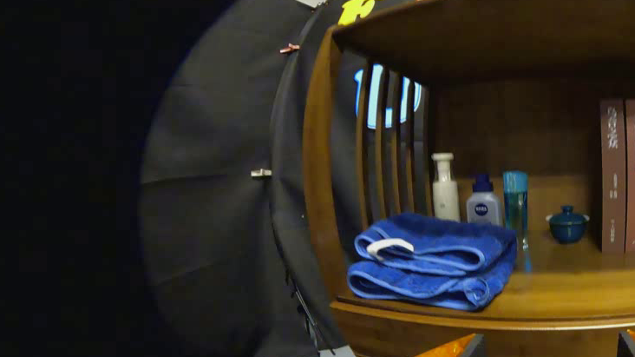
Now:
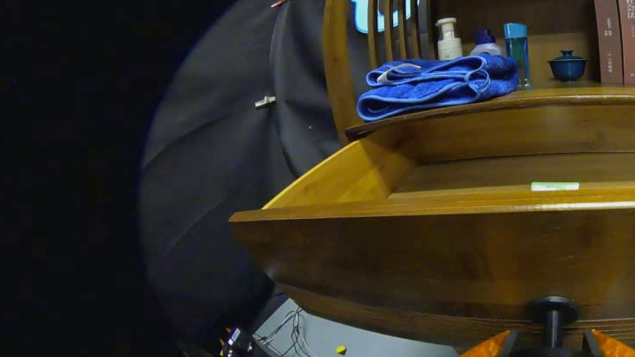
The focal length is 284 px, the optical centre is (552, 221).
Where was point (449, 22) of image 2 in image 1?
[446, 158]
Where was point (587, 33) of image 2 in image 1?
[590, 177]
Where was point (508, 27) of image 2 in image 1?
[508, 177]
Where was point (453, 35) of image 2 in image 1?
[449, 176]
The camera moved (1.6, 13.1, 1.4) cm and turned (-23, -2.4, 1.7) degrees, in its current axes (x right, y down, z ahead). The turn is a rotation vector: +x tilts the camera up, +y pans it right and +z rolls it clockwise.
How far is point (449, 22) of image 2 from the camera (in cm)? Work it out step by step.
Match in image 1: (446, 158)
Lens distortion: too large to triangulate
Depth ≈ 35.7 cm
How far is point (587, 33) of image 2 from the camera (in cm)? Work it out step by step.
Match in image 1: (590, 177)
Lens distortion: too large to triangulate
Depth ≈ 46.9 cm
